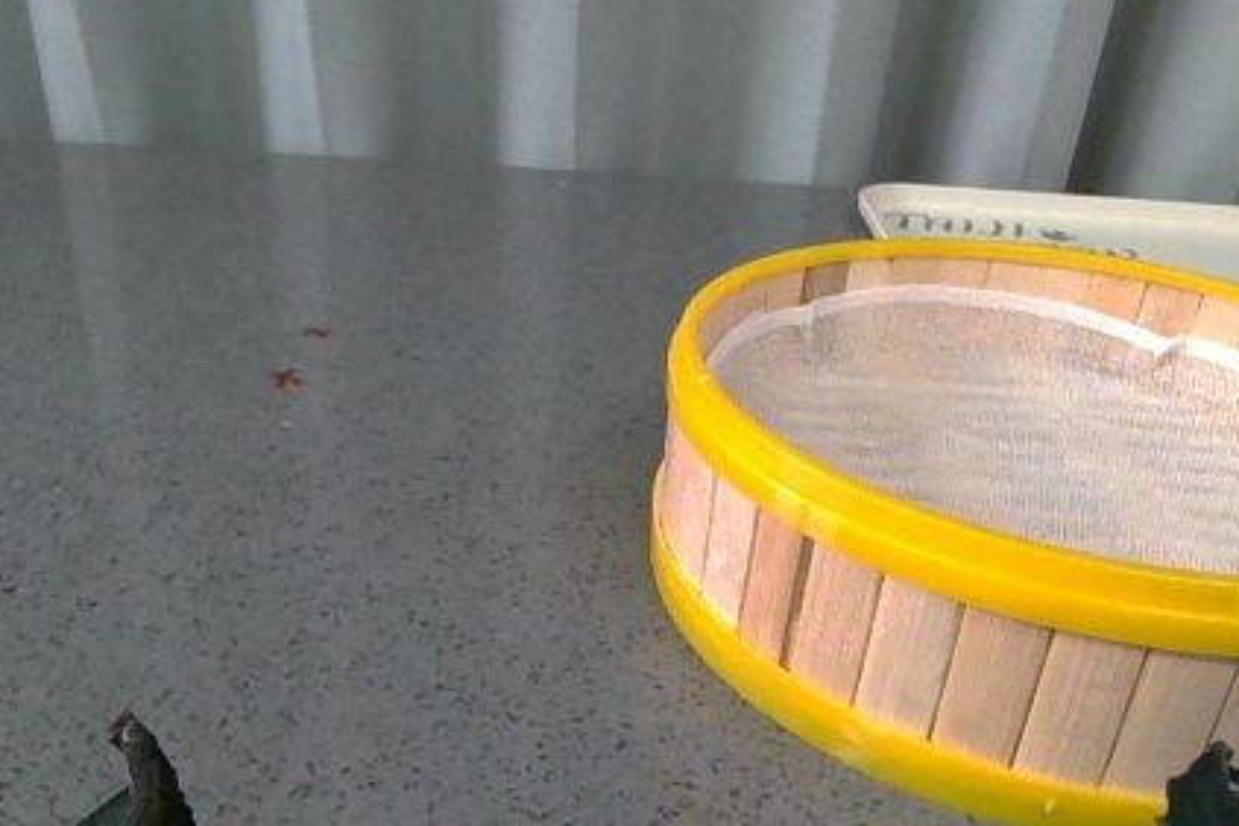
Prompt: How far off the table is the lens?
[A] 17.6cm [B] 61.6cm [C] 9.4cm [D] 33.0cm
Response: A

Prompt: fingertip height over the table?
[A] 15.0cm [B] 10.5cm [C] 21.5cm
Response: B

